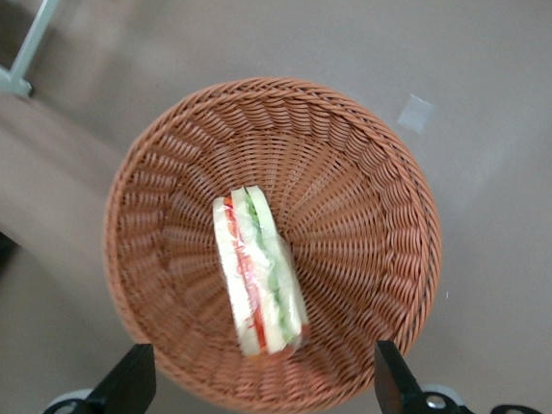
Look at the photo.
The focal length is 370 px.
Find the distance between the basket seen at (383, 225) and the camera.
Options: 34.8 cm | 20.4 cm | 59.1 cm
34.8 cm
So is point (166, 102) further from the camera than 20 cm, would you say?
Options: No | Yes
Yes
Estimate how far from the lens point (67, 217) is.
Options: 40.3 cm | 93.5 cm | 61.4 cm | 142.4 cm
40.3 cm
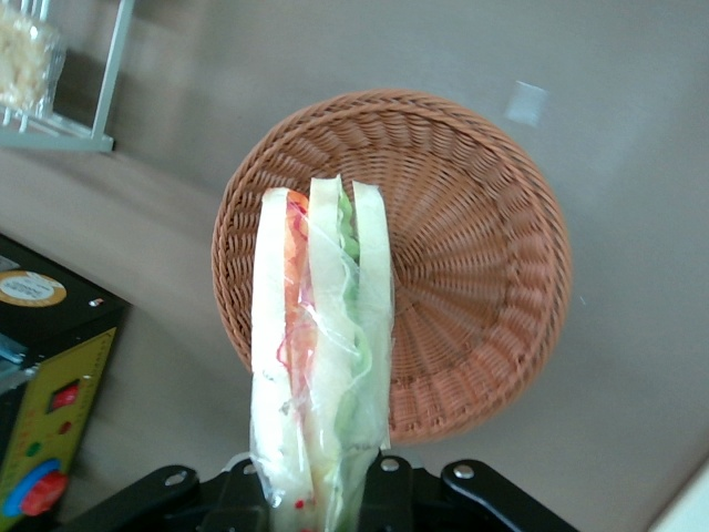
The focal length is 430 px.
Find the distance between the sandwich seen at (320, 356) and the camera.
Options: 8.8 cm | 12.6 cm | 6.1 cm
12.6 cm
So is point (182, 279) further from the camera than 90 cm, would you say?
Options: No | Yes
No
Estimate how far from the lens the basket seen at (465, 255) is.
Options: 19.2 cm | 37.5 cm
37.5 cm
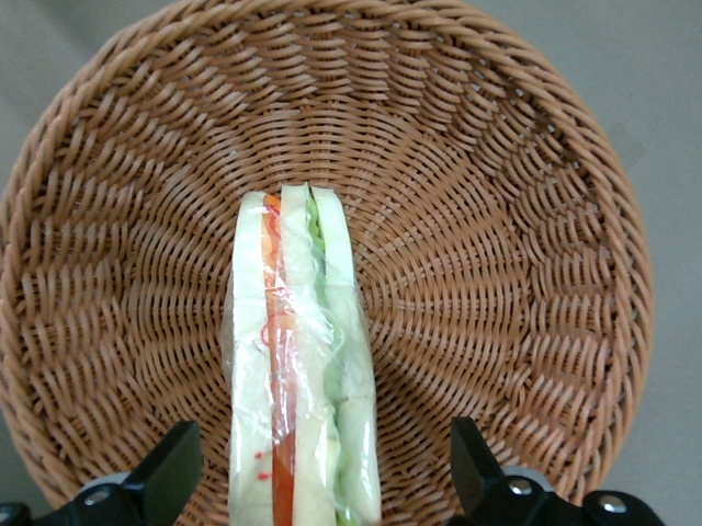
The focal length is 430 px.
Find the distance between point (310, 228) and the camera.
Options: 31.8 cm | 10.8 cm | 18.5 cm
18.5 cm
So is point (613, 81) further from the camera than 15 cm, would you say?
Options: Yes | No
Yes
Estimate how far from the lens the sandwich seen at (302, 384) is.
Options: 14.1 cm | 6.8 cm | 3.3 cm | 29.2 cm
14.1 cm
